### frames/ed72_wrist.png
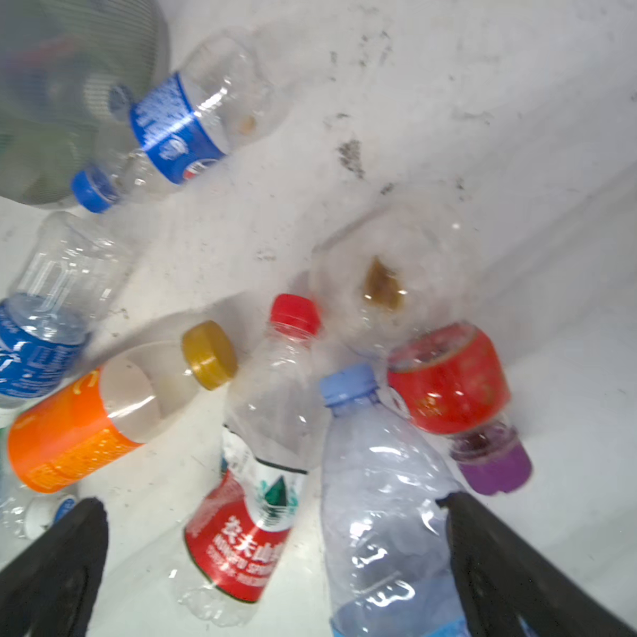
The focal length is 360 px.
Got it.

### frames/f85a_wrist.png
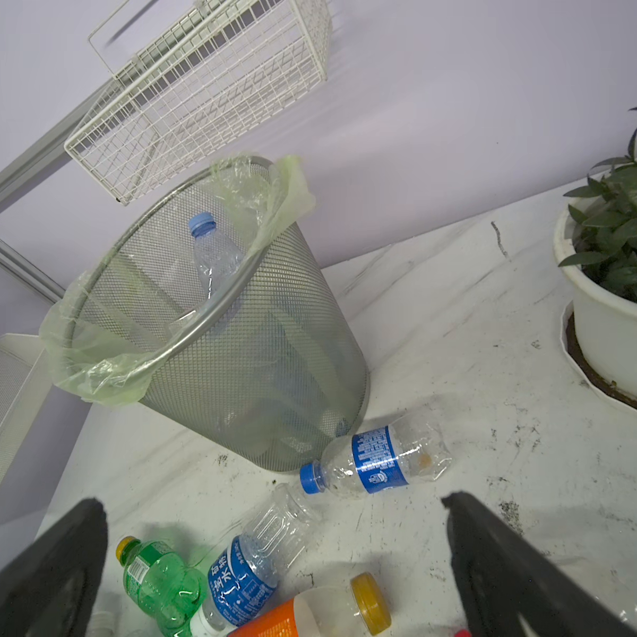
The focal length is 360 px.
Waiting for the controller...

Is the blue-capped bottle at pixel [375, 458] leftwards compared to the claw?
No.
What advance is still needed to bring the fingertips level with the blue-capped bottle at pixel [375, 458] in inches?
7.7
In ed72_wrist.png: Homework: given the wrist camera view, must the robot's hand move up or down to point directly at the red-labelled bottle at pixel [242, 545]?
down
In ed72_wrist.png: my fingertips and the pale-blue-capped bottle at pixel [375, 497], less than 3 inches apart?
No.
